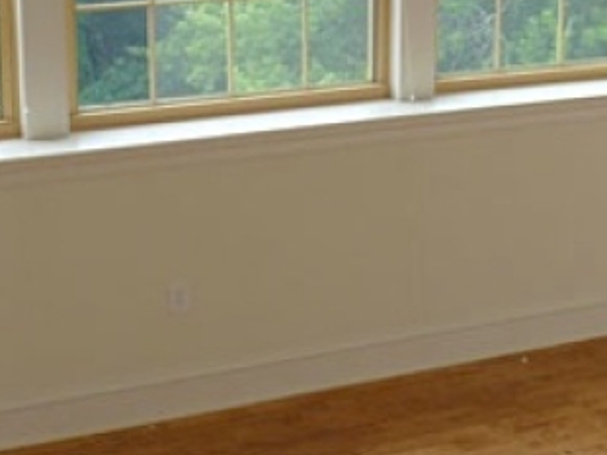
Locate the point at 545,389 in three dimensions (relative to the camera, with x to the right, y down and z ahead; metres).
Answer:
(0.79, 0.53, 5.77)

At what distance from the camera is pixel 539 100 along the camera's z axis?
19.4 feet

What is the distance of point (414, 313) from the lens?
19.3 feet

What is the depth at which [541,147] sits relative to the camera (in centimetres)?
596

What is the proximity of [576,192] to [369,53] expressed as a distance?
886 millimetres

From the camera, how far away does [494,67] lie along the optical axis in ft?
19.9

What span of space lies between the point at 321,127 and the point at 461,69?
0.69 m

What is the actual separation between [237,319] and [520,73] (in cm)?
134

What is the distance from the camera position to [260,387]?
5.70 meters

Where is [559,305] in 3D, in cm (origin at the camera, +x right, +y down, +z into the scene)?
(89, 27, 614)

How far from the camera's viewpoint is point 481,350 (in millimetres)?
6029

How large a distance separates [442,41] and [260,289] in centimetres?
106

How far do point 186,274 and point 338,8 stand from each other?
3.30ft

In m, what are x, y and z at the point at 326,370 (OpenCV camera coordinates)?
(0.08, 0.46, 5.79)

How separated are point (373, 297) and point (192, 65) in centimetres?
96

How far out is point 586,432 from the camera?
543cm

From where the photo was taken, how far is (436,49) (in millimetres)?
5875

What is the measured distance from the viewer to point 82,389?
5.43 metres
